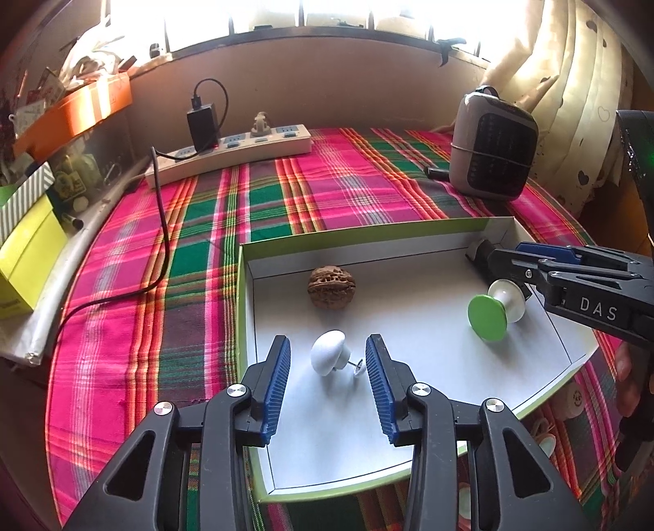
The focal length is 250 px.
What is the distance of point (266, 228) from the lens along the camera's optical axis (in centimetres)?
21.7

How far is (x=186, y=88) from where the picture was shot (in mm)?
333

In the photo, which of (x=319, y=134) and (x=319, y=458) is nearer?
(x=319, y=458)

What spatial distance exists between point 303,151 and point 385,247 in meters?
0.226

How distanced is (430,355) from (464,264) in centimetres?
9.3

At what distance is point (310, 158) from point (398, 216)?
16.4 centimetres

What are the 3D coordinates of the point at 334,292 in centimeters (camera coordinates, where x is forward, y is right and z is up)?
(14.9, 0.5, -0.9)

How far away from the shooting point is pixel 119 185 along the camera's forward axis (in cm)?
32.0

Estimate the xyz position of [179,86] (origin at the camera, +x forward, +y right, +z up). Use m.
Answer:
(0.325, -0.292, 0.380)

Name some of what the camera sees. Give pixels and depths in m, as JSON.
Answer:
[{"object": "white tray", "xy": [327, 429], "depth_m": 0.116}, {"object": "white knob", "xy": [327, 358], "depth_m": 0.118}]

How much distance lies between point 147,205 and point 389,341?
32.9cm

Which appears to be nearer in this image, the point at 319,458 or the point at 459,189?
the point at 319,458

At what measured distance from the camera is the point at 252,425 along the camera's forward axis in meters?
0.066

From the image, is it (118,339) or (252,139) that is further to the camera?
(252,139)

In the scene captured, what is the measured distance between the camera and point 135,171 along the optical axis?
1.189 ft

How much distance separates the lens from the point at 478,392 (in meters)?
0.124

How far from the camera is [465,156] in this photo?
227 mm

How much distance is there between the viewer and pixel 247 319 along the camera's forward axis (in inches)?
5.44
